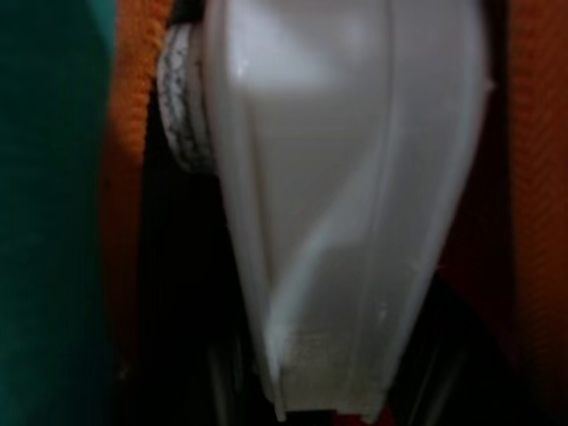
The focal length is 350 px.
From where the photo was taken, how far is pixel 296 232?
0.054m

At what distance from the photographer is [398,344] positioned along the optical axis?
6.3cm

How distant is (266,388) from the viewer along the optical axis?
0.073 metres

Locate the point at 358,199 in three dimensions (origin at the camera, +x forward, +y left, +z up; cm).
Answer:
(5.3, -1.1, 0.2)

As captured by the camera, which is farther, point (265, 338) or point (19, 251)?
point (265, 338)

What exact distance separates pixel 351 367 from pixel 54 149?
0.060m

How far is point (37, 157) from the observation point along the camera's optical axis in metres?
0.042

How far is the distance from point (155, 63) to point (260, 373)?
0.202 ft

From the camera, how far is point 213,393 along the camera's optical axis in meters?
0.058

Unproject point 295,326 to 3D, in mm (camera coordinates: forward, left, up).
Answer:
(61, -2, -19)

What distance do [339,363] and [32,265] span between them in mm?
52

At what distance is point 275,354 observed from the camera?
6.5cm

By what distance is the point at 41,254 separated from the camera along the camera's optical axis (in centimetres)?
4.5

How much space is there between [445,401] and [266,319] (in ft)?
0.111

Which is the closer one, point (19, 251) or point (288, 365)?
point (19, 251)

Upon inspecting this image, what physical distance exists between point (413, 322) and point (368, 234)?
2.0cm

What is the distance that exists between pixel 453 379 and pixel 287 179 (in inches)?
1.71

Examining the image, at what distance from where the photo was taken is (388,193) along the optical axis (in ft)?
0.172

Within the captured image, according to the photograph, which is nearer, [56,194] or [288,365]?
[56,194]

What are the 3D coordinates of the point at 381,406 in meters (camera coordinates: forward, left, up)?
(0.073, -0.020, -0.041)

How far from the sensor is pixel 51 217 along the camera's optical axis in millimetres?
46
